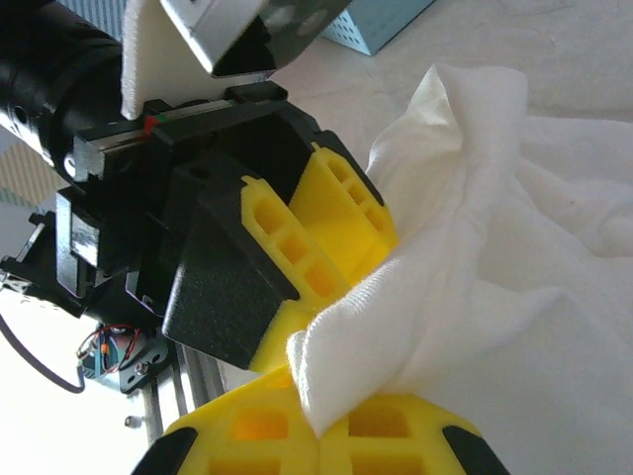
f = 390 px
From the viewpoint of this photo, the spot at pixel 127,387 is 39.4 centimetres away.
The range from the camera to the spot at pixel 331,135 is 16.1 centimetres.
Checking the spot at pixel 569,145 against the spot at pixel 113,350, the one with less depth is the spot at pixel 569,145.
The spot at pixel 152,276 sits 13.6 centimetres from the camera.
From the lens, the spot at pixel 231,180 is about 11.1 centimetres away.
